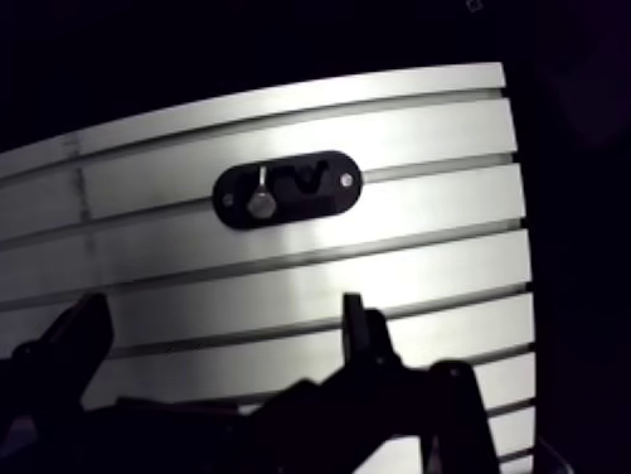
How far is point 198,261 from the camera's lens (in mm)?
340

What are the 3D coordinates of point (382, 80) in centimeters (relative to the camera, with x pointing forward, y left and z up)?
(33.3, -4.8, 11.3)

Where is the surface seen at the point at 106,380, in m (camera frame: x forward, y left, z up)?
(0.347, 0.166, -0.113)

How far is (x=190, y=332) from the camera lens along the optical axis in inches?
13.54

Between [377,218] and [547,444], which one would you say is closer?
[377,218]

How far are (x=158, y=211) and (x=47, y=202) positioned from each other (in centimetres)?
9.4

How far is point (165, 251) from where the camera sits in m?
0.339

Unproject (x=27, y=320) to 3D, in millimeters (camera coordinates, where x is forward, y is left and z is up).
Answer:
(342, 237, -68)

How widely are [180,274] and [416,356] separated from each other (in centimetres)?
18.5

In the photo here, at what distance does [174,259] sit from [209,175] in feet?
0.214

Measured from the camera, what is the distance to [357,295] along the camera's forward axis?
0.530 ft

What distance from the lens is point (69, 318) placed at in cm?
14.2

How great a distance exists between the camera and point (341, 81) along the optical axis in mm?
332

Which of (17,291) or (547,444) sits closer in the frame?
(17,291)

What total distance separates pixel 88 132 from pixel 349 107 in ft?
0.643

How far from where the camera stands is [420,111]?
1.100 ft

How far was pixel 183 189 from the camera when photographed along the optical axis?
1.102ft

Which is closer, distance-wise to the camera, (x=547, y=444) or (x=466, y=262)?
(x=466, y=262)

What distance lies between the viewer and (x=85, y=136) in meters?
0.330

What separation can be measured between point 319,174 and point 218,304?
0.117 metres

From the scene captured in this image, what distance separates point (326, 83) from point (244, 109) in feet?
0.199
